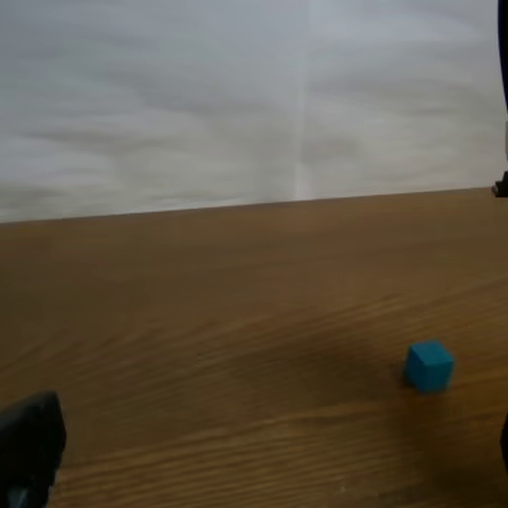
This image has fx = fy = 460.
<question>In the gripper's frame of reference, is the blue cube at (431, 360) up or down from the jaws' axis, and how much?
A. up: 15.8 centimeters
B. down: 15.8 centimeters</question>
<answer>B</answer>
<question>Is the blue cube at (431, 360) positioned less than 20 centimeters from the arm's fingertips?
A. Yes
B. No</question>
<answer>B</answer>
